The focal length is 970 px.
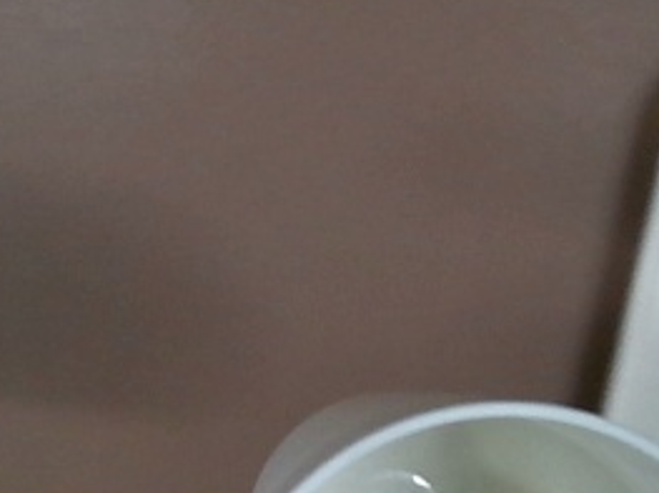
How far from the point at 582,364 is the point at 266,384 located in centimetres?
10.9

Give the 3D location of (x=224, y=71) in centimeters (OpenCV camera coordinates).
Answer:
(-3.5, -5.8, 32.2)

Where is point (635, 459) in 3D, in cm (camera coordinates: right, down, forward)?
(4.8, 3.4, 15.6)

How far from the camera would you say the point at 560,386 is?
1.112 ft

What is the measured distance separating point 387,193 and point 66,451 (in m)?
0.148

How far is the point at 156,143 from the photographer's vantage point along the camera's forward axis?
0.327 meters

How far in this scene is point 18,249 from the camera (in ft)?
1.095

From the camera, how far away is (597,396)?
0.340 metres

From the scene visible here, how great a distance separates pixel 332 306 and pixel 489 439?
0.140 metres

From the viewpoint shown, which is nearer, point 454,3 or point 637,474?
point 637,474

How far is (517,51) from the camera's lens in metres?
0.320

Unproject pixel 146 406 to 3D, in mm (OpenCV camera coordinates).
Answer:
(-65, 57, 343)

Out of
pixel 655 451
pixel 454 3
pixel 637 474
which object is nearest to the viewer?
pixel 655 451

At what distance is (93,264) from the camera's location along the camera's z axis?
1.096ft

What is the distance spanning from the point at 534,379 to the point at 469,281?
42 millimetres

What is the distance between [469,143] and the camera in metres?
0.325

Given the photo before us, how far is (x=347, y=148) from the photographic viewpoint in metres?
0.326

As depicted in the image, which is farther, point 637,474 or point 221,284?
point 221,284

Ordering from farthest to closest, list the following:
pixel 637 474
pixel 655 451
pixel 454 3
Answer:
pixel 454 3 > pixel 637 474 > pixel 655 451

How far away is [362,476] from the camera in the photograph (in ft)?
0.668

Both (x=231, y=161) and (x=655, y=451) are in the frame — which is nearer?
(x=655, y=451)

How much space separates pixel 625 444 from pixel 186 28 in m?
0.219

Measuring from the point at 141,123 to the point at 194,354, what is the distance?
0.269ft
